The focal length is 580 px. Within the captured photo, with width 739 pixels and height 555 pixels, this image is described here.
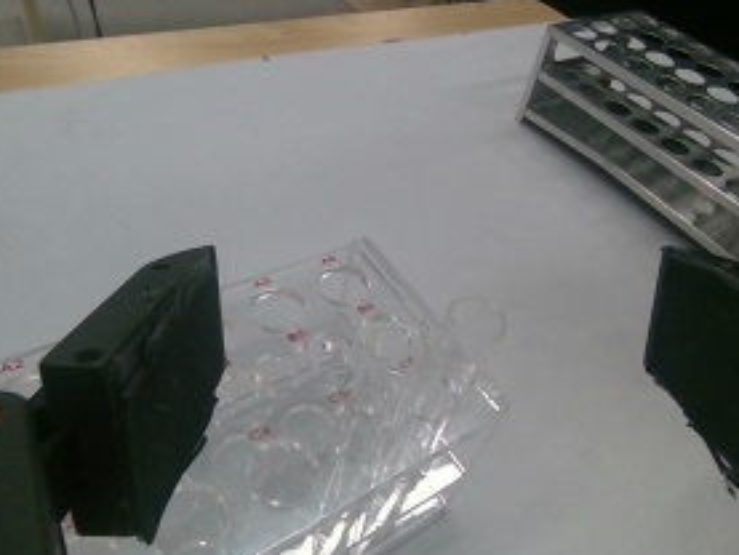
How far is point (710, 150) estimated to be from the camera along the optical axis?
349 mm

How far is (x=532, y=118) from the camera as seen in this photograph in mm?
416

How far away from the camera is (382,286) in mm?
194

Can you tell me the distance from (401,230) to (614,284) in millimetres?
122

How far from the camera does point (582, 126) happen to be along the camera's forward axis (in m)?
0.40

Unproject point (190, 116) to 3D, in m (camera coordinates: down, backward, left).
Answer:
(-0.103, -0.370, 0.114)

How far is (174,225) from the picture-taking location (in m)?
0.30

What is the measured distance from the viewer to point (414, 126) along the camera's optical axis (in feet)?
1.31

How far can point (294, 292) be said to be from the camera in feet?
0.61

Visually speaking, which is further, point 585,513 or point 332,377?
point 585,513

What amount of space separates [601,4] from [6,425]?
4.230 ft

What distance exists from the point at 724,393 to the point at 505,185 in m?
0.30

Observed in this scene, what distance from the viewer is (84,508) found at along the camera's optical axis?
0.07 metres

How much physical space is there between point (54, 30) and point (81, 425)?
171.1cm

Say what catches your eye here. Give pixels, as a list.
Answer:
- clear rack (326,406)

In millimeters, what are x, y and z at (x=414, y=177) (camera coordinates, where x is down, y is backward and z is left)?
(-62, -360, -28)

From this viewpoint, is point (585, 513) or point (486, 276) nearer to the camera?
point (585, 513)

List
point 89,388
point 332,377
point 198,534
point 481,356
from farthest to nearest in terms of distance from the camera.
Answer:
1. point 481,356
2. point 332,377
3. point 198,534
4. point 89,388
